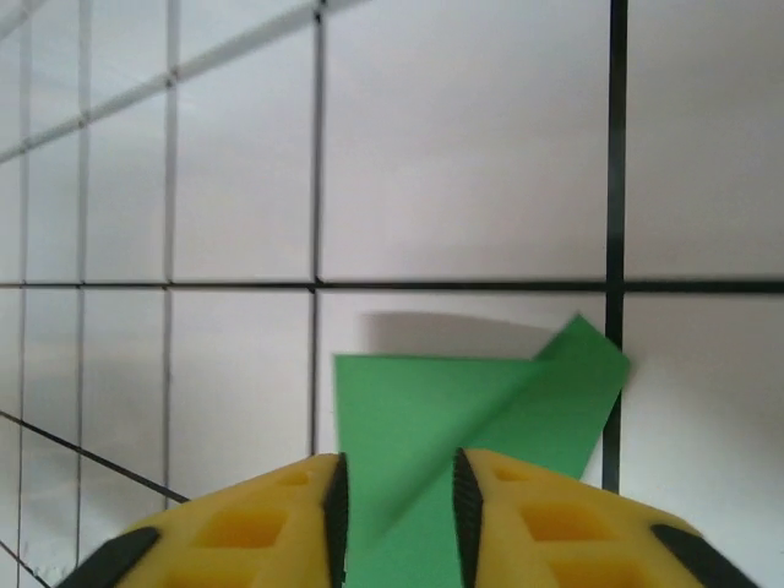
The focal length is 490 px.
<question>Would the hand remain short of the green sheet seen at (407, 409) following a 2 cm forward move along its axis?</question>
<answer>Yes</answer>
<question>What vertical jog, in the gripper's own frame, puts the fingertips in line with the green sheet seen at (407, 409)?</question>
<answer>2.4 cm down</answer>
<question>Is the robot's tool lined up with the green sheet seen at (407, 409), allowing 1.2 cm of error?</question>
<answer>No</answer>
